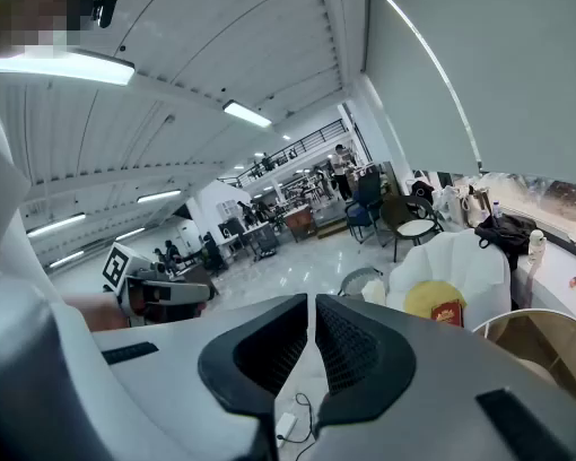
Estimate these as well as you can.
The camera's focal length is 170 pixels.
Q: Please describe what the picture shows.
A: The picture shows a tilted, wide-angle view from a gripper with black fingers, looking across a bright, open workspace with a shiny floor, chairs, desks and an upper level with a railing.
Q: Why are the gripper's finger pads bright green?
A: They are black, not green.
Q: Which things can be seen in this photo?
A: Black gripper fingers, chairs, desks, ceiling lights, a white cushioned seat, a round yellow object, a red packet, a black bag and a bottle are in view.
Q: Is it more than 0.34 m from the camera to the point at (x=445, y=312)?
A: yes
